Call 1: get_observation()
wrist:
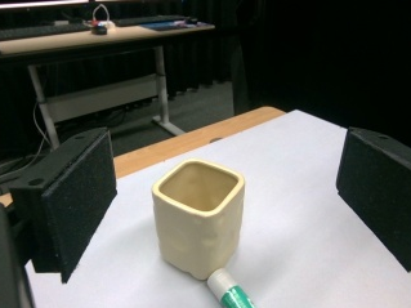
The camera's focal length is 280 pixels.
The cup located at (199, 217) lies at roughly 26.1 cm from the camera.
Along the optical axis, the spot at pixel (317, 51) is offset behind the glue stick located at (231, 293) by 89.2 cm.
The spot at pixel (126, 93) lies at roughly 187.6 cm from the camera.
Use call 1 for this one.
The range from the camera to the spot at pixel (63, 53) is 102.9 cm.
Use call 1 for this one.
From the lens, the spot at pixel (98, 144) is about 9.1 cm away.
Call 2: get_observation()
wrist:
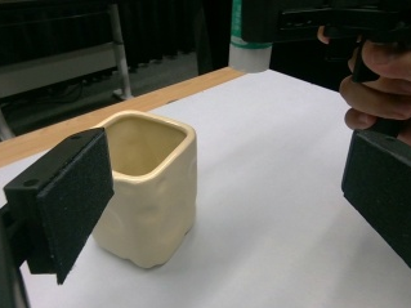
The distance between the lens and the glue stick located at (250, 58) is 16.4 cm.
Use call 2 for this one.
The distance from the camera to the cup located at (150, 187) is 18.5 cm.
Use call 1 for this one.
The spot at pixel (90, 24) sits 142.7 cm from the camera.
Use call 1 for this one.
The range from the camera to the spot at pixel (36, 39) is 120.4 cm.
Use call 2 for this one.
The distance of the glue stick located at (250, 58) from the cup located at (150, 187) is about 10.2 cm.
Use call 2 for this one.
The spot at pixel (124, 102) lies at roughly 54.7 cm from the camera.
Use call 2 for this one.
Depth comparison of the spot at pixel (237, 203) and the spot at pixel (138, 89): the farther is the spot at pixel (138, 89).
